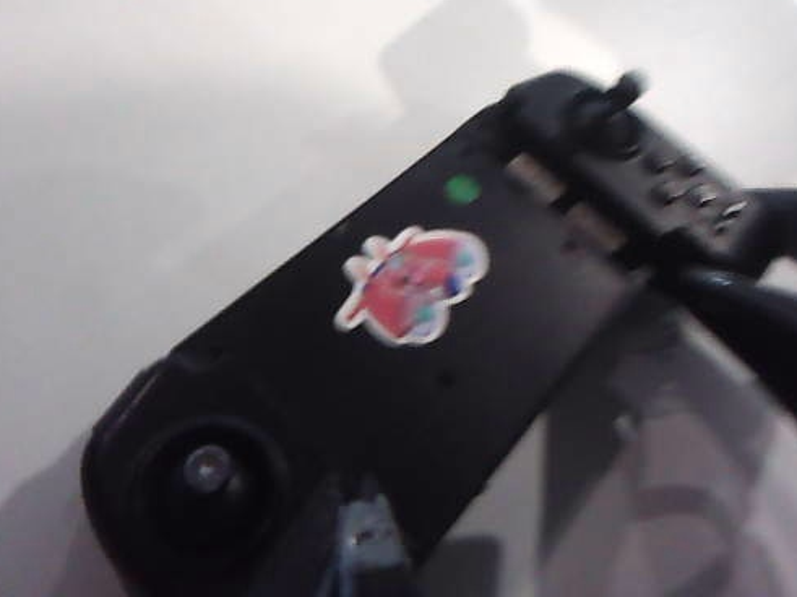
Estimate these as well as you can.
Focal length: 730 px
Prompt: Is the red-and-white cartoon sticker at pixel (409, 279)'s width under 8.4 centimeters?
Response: Yep.

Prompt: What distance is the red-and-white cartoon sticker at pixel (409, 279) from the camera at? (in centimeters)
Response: About 21.5 centimeters from the camera.

